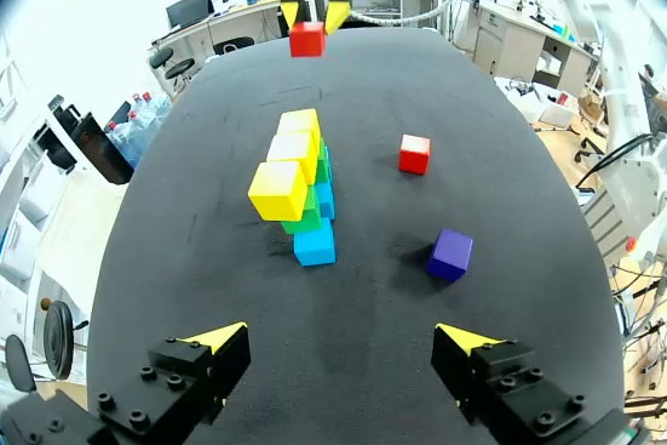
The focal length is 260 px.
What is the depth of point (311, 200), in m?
0.187
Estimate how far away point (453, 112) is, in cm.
32.4
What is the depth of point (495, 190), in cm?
25.0
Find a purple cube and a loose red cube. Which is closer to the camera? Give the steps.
Purple cube: at (449, 251), depth ≈ 19.0 cm
Loose red cube: at (413, 153), depth ≈ 24.5 cm
Compare the depths: 19.0 < 24.5
Closer to the camera: purple cube
